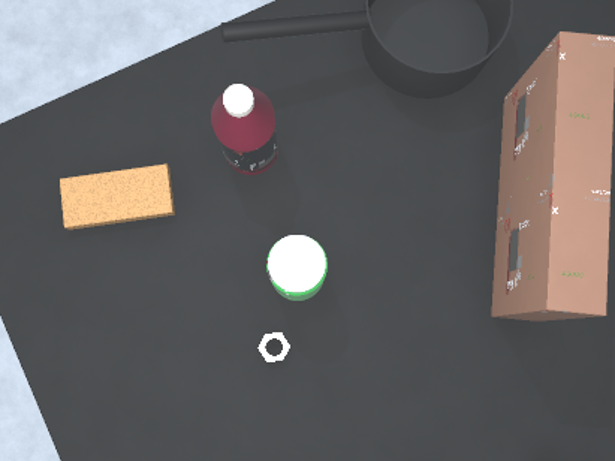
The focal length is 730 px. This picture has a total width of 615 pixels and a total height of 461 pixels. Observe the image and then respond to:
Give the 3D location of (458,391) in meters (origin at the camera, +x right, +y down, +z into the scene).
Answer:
(0.179, 0.190, 0.869)

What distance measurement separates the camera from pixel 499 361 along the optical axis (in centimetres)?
87.4

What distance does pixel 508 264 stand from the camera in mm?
829

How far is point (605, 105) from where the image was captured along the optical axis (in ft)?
2.328

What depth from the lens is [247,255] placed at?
2.922 ft

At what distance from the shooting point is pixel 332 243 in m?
0.893

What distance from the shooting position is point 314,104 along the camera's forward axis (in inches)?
36.19

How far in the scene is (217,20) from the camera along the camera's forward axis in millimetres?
1709

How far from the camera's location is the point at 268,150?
831 millimetres

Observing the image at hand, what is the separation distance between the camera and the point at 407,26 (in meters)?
0.931

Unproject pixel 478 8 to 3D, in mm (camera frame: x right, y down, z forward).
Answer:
(218, -284, 935)
